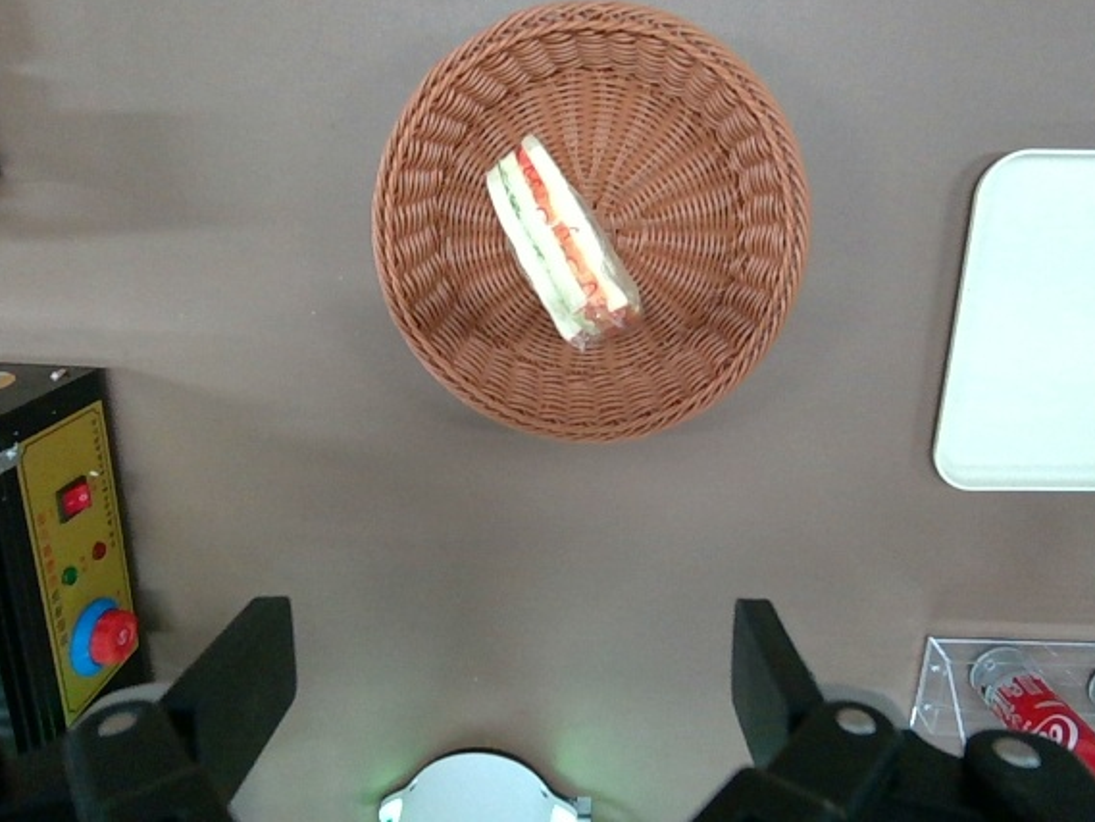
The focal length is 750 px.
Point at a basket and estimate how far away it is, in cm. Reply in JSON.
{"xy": [653, 118], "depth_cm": 51.9}
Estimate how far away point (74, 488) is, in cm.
55.9
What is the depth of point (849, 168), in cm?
54.0
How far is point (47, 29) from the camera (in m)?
0.519
